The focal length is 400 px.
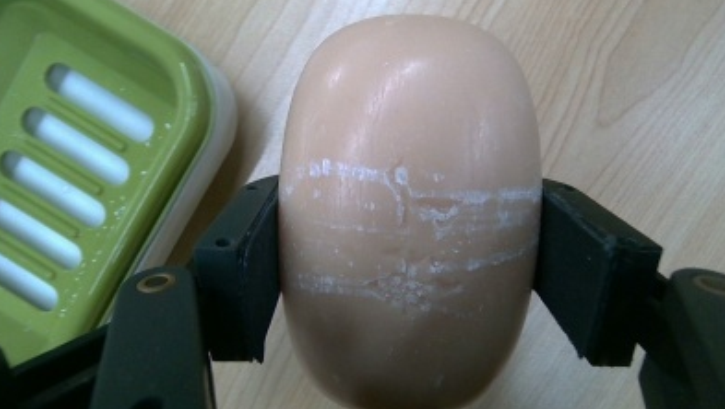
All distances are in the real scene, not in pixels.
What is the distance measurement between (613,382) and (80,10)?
0.209m

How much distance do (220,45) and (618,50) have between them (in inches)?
5.50

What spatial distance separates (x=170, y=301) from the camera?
6.3 cm

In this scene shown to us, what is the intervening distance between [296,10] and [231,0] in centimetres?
2.3

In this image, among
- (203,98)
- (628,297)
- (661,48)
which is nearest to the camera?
(628,297)

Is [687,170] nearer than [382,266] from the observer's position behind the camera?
No

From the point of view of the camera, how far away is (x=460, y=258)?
69 mm

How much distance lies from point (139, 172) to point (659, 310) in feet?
0.480

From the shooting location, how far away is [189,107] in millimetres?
108

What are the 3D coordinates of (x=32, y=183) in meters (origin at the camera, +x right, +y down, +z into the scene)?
(-0.117, -0.008, 0.141)

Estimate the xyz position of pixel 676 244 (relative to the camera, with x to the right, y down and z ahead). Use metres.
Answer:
(0.111, 0.014, 0.141)

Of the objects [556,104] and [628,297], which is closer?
[628,297]

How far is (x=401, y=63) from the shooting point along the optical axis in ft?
0.226

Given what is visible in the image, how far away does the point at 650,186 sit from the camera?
5.49 inches

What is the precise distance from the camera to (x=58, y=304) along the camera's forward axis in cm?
14.1

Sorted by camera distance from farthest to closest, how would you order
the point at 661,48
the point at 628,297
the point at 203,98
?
the point at 661,48 → the point at 203,98 → the point at 628,297

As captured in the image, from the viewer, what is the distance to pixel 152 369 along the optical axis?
0.166ft

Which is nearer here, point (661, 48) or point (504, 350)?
point (504, 350)

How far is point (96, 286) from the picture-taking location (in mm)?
114

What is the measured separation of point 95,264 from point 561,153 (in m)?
0.153

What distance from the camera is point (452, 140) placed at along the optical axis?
0.220ft

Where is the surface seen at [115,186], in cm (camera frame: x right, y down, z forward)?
(-8.6, -0.6, 13.8)

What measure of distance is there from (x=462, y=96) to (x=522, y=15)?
0.301 ft
